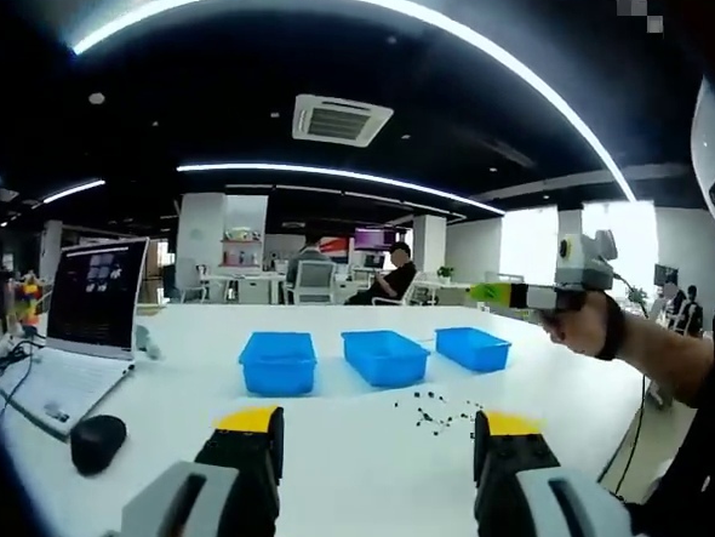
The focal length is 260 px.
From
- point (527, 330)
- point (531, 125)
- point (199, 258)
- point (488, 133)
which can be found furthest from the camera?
point (199, 258)

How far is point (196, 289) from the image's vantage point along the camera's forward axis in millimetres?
2448

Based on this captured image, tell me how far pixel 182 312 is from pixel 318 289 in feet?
6.73

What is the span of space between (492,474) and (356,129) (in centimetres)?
292.2

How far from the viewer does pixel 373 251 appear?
12.135 feet

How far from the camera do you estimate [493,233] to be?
463.5cm

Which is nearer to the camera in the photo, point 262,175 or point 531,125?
point 531,125

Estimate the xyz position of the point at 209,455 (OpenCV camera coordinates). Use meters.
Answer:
(-0.048, 0.056, 0.054)

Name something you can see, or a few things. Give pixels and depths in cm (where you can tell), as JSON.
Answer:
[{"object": "black computer mouse", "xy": [97, 441]}, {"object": "open laptop", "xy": [87, 315]}, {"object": "wide white table", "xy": [365, 468], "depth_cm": 19.5}]

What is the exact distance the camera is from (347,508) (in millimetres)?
140

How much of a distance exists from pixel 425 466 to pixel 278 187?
5.00 meters

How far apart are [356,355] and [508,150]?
3.43 m

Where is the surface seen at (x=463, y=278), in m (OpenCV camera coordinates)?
(2.241, 0.174, 5.088)

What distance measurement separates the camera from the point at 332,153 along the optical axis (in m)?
3.35

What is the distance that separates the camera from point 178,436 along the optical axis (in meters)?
0.19

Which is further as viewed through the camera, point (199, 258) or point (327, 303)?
point (199, 258)

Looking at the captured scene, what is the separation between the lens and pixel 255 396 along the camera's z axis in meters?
0.32

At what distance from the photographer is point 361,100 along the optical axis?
2046mm
